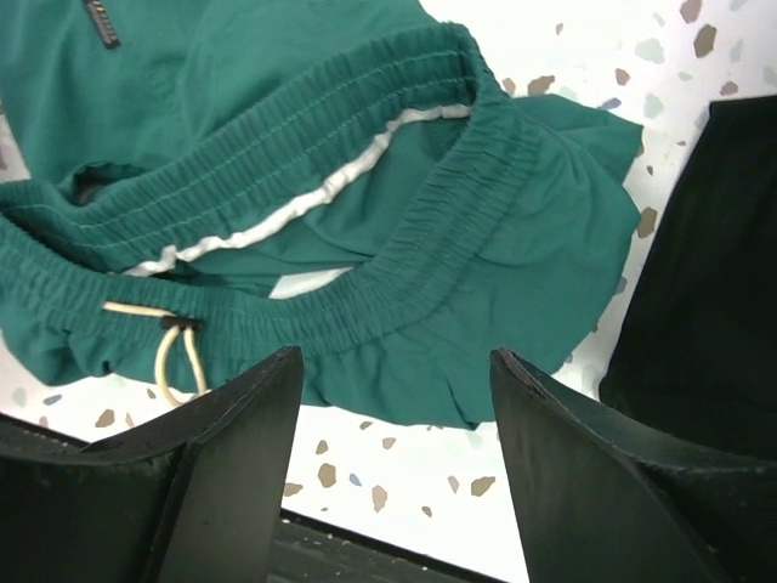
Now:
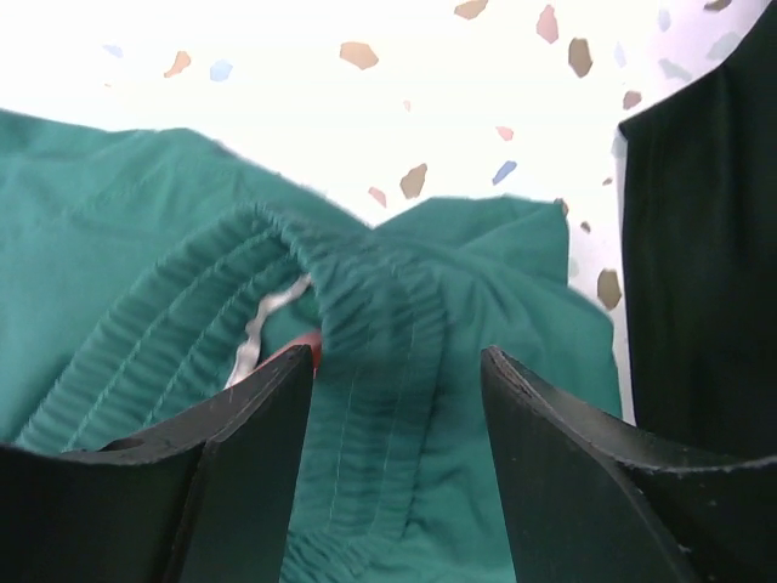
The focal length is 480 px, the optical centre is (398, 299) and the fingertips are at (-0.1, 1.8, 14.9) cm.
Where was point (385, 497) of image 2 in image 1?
[438, 275]
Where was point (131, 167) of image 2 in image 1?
out of view
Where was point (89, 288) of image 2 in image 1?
[308, 48]
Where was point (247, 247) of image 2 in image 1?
[431, 55]
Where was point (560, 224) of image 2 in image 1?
[635, 141]
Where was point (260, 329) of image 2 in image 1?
[393, 131]
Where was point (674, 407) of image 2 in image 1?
[655, 324]
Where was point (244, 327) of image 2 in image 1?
[387, 122]
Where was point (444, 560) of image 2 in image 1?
[456, 332]
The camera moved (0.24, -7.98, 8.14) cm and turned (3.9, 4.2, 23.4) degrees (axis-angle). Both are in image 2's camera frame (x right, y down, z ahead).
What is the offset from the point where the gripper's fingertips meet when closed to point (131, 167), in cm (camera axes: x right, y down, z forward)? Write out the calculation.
Match in image 1: out of view, so can't triangulate
Estimated depth ≈ 20.6 cm
Right of the camera = (x - centre x) × depth / focal length = (131 - 398) × 20.6 / 480 = -11.5 cm
Down from the camera = (y - centre y) × depth / focal length = (167 - 299) × 20.6 / 480 = -5.7 cm
From the fingertips = (right, down, depth) - fingertips = (-11.5, -5.7, 20.6) - (-0.1, 1.8, 14.9) = (-11.4, -7.5, 5.7) cm
Would the fingertips close on that exact spot? no
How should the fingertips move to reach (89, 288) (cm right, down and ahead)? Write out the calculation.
Match in image 1: (308, 48)
Lens distortion: small
With the camera's turn undone = (308, 48) rotated by (-3.9, -4.2, -23.4) degrees = (189, 144)
Shift in y = 144 - 288 = -144 px
Pixels from centre = 144 - 299 = -155 px
Depth = (focal length × move down - pixels from centre × move ahead) / shift = (480 × (-7.98) - (-155) × 8.14) / (-144) = (-3830.4 - (-1261.7)) / (-144) = -2568.7 / (-144) = 17.8 cm
Right of the camera = (x - centre x) × depth / focal length = (89 - 398) × 17.8 / 480 = -11.5 cm
Down from the camera = (y - centre y) × depth / focal length = (288 - 299) × 17.8 / 480 = -0.4 cm
From the fingertips = (right, down, depth) - fingertips = (-11.5, -0.4, 17.8) - (-0.1, 1.8, 14.9) = (-11.4, -2.2, 2.9) cm
Would the fingertips close on that exact spot? no
